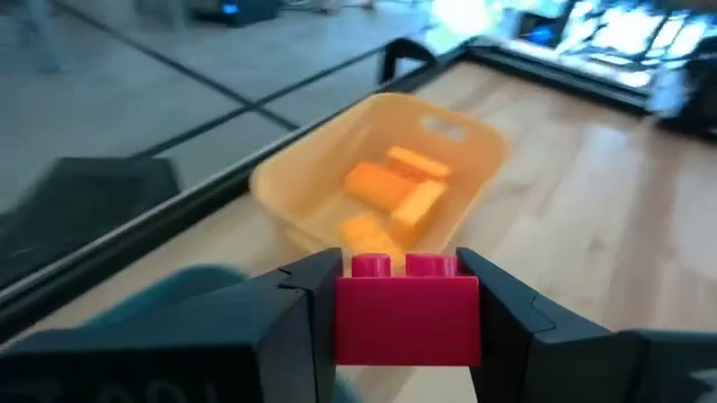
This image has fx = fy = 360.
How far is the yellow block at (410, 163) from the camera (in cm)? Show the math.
Real size ≈ 6.5 cm
Edges: (387, 154), (445, 178)
Size in pixels = √((445 − 387)² + (178 − 154)²) = 63 px
Depth = focal length × real size / size in pixels = 360 × 6.5 / 63 = 37.1 cm
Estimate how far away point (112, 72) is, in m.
2.292
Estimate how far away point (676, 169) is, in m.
0.449
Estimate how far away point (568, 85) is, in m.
0.580
